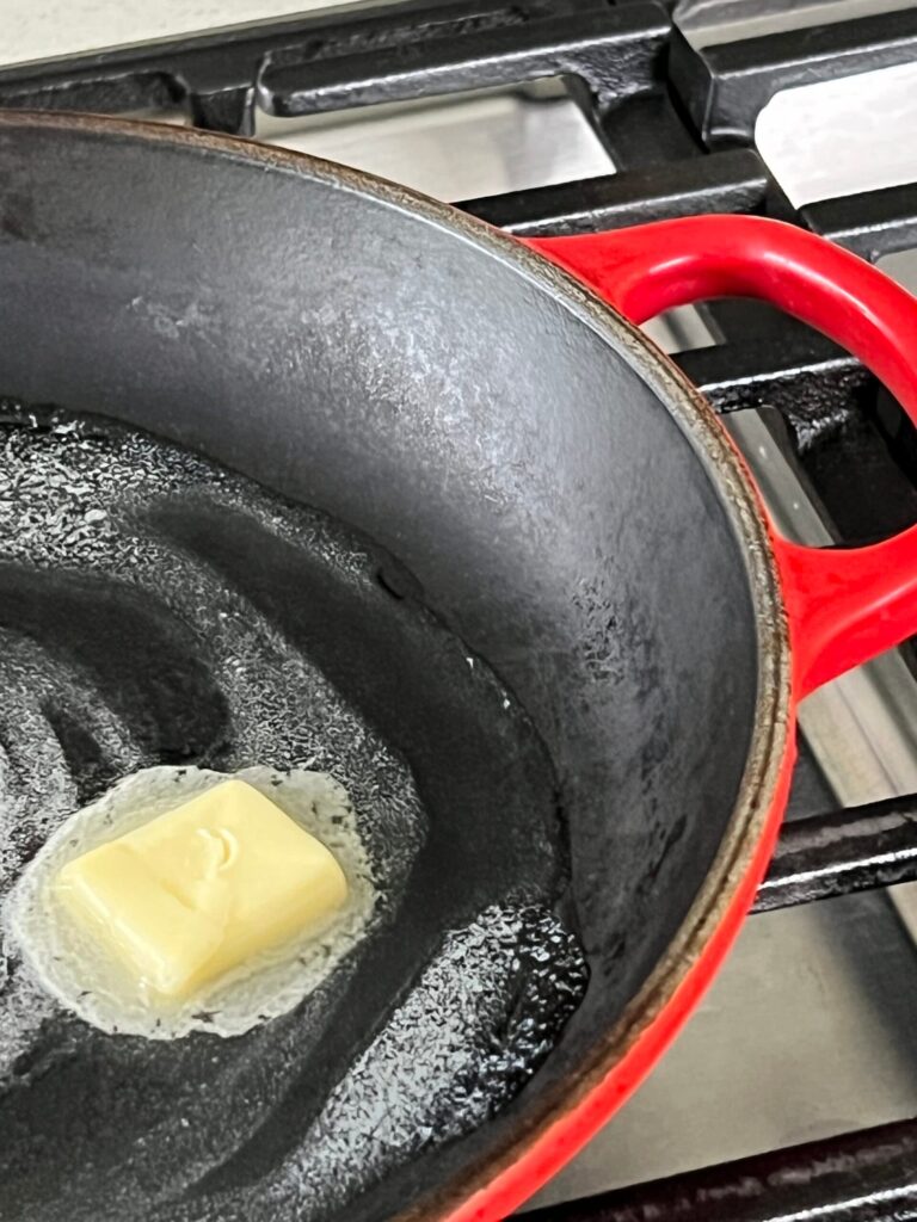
> Taking depth into account, what's the distance between pixel 754,609 and the pat of butter at pixel 202,887?
A. 14 centimeters B. 8 centimeters
B
> How far is the pat of butter from where the picture was taken?
A. 33 centimeters B. 16 centimeters
A
> Tell me which of the butter melting puddle and pixel 166,365 is more distant from the lens.
A. pixel 166,365 B. the butter melting puddle
A
> Need depth of pixel 754,609 from the camera.
A. 119 centimeters B. 61 centimeters C. 32 centimeters
C
